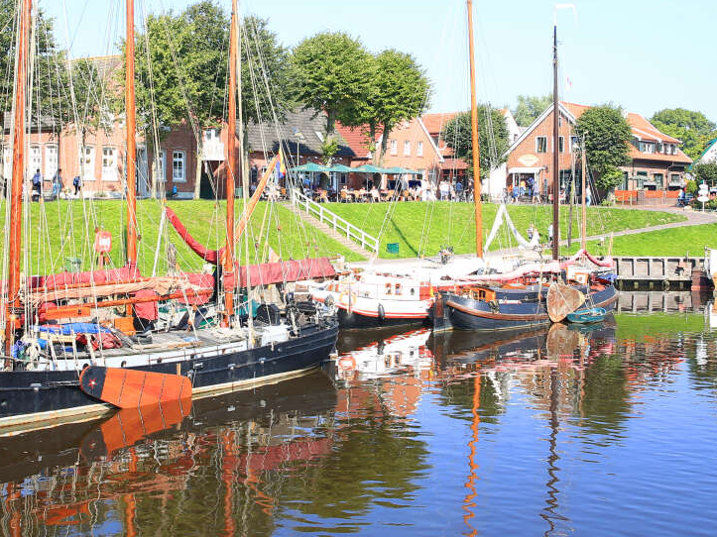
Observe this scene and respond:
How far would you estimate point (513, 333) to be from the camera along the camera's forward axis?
1790 inches

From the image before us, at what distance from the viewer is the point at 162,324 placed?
32702 mm

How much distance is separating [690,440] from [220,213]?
34578mm

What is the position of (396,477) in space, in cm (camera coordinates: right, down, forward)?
(80, 449, 2265)

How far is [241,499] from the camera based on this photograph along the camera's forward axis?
20902 mm

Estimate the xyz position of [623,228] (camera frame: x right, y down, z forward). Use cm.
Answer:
(1892, -293, 7423)

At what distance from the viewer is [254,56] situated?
2547 inches

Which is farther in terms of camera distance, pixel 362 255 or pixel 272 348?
pixel 362 255

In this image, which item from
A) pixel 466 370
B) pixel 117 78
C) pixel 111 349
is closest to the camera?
pixel 111 349

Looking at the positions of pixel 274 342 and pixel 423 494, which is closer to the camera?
pixel 423 494

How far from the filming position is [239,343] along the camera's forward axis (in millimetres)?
31425

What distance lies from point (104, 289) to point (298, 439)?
7636 mm

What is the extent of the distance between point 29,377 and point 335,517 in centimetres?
970

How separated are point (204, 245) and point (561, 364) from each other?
845 inches

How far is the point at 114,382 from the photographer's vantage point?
27130 millimetres

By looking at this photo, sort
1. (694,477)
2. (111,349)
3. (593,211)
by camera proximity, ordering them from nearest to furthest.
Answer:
(694,477) < (111,349) < (593,211)

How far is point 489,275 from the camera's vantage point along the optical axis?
4875cm

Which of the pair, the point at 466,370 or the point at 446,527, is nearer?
the point at 446,527

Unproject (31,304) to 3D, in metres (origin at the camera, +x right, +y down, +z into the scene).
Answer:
(-8.53, 0.94, 26.69)

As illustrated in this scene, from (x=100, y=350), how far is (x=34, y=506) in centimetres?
831

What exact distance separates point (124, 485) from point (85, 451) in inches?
126

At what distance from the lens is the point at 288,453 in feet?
80.8

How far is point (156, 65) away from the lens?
59594 mm
